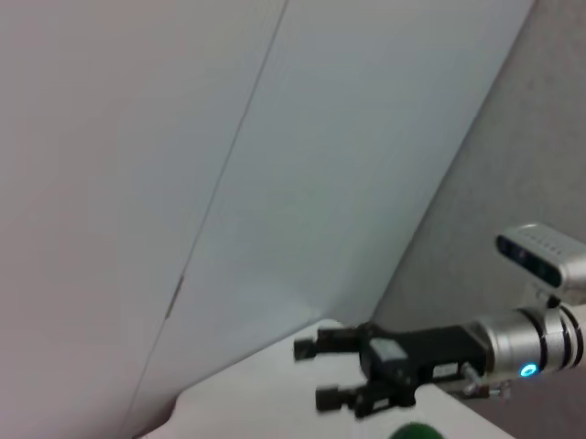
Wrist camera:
### how far is it the point at (300, 422) to the point at (514, 192)
Give it in inches. Leave out the unit.
27.1

### Tell me the distance from the camera to the point at (514, 192). Give it in inches. Leave out the unit.
43.0

### Say the depth of the point at (527, 220). Give it in inches. Leave out the unit.
42.7

### For this image, determine the depth of the point at (482, 221). Give it in inches. Leave out the unit.
44.3

